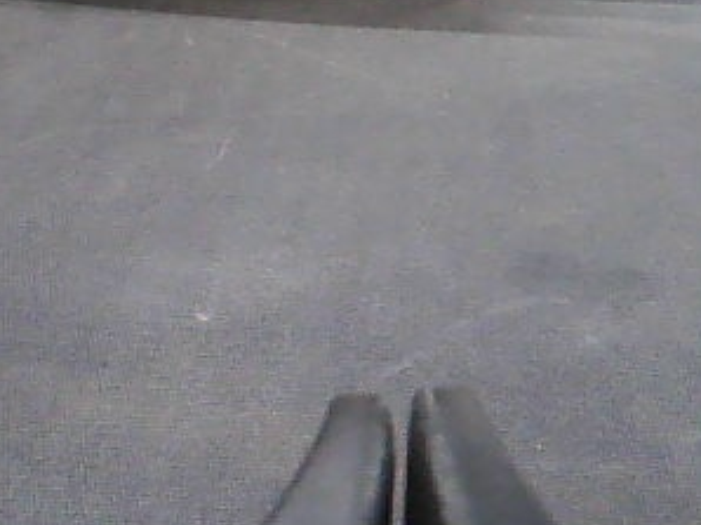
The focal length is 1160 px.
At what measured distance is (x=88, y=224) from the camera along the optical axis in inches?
21.74

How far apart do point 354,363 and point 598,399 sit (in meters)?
0.094

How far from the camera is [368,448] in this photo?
107 mm

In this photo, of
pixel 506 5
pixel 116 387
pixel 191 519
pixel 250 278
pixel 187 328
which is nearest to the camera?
pixel 191 519

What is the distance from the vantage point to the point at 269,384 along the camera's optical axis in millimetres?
439

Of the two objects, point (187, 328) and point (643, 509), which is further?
point (187, 328)

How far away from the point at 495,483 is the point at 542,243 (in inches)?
18.14

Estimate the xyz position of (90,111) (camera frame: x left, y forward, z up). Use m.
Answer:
(0.152, 0.685, 0.089)

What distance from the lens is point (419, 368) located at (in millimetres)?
451

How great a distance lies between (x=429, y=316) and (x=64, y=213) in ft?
0.631

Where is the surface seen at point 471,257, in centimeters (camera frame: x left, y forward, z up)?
(-5.6, 53.5, 0.2)

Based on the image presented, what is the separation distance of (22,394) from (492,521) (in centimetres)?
36.3

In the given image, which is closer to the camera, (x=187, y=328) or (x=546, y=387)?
(x=546, y=387)

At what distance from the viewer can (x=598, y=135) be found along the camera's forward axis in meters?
0.682

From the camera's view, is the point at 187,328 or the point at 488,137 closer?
the point at 187,328

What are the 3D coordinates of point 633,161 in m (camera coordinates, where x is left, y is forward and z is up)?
(-0.159, 0.645, 0.057)

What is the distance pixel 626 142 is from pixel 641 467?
310 millimetres

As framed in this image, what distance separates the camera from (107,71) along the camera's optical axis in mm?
751

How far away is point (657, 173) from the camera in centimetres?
63.2

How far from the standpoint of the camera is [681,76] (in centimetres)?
78.6

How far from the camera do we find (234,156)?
0.633 m

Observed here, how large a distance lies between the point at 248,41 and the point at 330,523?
754mm

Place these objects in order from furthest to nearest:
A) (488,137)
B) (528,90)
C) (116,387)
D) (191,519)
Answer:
(528,90) → (488,137) → (116,387) → (191,519)
